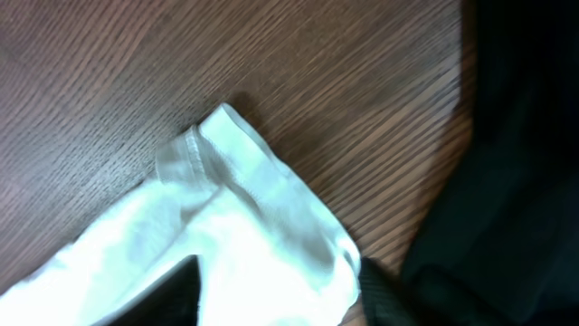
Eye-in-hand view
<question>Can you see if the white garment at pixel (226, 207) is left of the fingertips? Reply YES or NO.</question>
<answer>YES</answer>
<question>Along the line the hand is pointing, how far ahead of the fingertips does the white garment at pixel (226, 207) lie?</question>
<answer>About 6.2 cm</answer>
